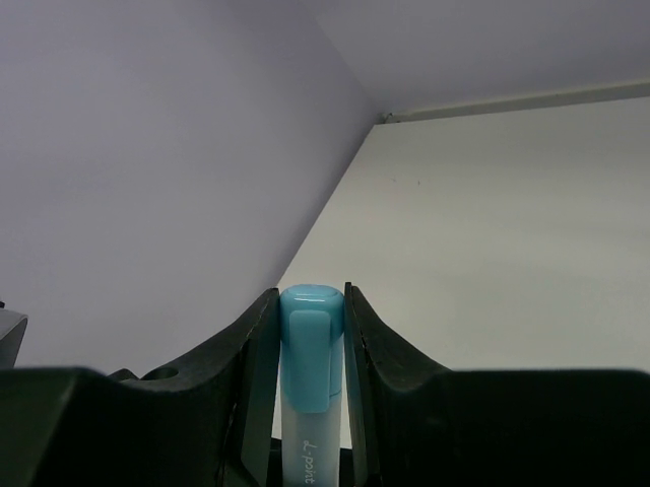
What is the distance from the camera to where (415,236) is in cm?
55.4

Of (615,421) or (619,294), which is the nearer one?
(615,421)

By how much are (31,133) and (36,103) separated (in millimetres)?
35

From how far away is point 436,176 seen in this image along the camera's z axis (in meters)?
0.60

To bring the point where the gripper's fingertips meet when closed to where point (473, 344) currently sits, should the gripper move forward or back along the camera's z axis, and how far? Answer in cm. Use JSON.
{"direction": "forward", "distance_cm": 27.0}

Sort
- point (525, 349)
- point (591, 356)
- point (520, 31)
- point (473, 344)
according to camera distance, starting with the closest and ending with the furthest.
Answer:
1. point (591, 356)
2. point (525, 349)
3. point (473, 344)
4. point (520, 31)

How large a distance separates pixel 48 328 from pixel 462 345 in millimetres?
512

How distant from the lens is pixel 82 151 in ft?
1.65

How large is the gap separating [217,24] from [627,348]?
63.2 cm

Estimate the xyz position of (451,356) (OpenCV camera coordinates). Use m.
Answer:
(0.133, 0.118, 0.427)

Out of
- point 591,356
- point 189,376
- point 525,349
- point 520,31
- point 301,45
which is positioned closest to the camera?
point 189,376

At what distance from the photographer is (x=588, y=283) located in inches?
15.03

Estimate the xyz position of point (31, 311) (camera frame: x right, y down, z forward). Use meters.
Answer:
(-0.371, 0.083, 0.500)

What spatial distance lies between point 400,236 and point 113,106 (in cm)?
42.2

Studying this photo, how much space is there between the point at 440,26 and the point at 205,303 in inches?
21.62

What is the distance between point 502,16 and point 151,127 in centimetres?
48.7

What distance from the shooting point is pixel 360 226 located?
2.099 feet

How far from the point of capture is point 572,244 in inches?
16.27

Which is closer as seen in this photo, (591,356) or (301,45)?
(591,356)

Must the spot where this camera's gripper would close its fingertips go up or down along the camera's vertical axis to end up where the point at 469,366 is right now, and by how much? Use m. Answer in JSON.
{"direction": "down", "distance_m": 0.104}

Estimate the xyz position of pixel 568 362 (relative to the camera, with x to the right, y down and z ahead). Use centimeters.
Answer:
(21.6, 10.4, 35.5)

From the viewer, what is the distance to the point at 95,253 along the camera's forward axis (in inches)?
20.98

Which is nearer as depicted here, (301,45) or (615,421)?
(615,421)

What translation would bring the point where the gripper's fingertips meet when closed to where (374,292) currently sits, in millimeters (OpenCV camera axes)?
(69, 43, 395)

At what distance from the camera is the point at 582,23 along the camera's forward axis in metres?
0.47

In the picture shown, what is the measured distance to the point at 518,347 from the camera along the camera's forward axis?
1.276 feet

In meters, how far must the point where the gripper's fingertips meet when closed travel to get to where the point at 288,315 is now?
0.01
